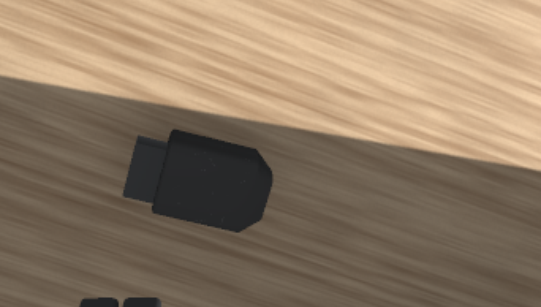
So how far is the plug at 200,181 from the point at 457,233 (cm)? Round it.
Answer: Looks like 9 cm.
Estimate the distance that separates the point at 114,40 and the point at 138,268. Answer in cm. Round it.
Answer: I get 8 cm.
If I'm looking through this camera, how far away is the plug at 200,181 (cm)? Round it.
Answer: It's 21 cm away.
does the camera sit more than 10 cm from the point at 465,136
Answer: Yes.
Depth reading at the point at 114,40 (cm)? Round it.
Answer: The camera is 21 cm from the point at 114,40.
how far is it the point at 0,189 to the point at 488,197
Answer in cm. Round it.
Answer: roughly 16 cm
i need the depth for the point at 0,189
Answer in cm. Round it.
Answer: I'd say 23 cm.
